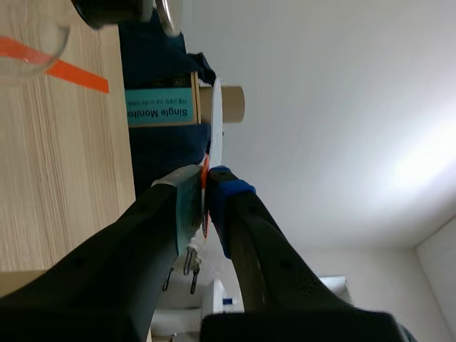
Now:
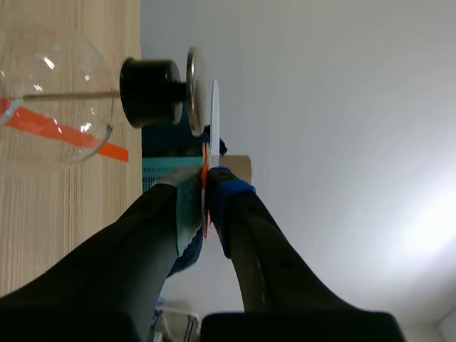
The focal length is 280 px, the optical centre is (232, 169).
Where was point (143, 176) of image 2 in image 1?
[128, 110]
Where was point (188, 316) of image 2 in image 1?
[187, 248]
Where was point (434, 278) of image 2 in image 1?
[418, 209]
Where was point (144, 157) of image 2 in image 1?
[127, 88]
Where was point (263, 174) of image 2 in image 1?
[256, 109]
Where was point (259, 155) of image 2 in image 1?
[253, 89]
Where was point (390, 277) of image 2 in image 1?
[378, 208]
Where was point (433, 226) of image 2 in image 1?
[424, 160]
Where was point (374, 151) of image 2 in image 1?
[373, 83]
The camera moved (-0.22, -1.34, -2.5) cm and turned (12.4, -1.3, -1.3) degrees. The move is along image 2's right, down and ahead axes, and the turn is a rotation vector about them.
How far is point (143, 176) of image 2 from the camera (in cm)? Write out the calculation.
Match in image 1: (128, 110)
Lens distortion: small
With the camera's turn undone = (128, 110) rotated by (-12.4, 1.3, 1.3) degrees = (138, 169)
Shift in y = 169 - 176 = -7 px, too small to triangulate
Depth ~ 55.6 cm
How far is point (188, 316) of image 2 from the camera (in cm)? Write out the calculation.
Match in image 1: (187, 248)
Lens distortion: small
With the camera's turn undone = (187, 248) rotated by (-12.4, 1.3, 1.3) degrees = (187, 317)
Shift in x = 187 - 188 = -1 px, too small to triangulate
Depth ~ 196.2 cm
